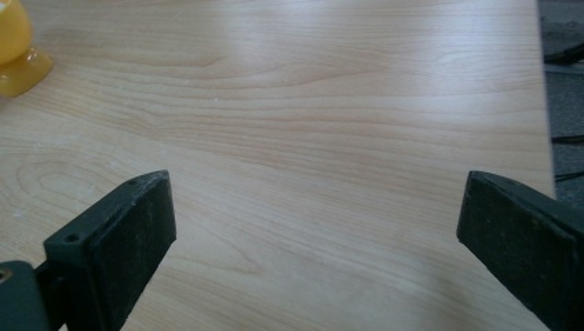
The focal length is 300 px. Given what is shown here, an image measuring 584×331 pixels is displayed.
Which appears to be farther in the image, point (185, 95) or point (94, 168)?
point (185, 95)

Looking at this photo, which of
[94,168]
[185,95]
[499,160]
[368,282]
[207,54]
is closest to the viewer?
[368,282]

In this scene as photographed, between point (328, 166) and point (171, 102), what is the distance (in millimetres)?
120

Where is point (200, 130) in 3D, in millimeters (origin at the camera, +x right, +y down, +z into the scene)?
(-54, -21, 179)

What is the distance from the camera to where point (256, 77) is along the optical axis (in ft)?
0.661

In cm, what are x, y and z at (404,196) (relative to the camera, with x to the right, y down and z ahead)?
(4.9, 1.4, 13.1)

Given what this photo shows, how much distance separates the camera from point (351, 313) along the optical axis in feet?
0.350

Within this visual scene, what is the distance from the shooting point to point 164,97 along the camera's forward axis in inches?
8.10

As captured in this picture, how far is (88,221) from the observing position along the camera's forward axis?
0.064 meters

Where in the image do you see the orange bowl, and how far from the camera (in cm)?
(18,47), 23.0 cm

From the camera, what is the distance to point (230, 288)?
11.9 centimetres

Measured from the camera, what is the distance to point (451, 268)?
0.361 ft

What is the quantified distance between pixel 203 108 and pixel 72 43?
0.670 feet

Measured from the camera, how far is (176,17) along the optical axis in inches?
11.14

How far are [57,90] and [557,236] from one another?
31.0cm

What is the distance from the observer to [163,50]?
248 mm

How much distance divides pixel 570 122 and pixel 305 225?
3.457ft

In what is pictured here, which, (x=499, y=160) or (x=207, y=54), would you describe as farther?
(x=207, y=54)
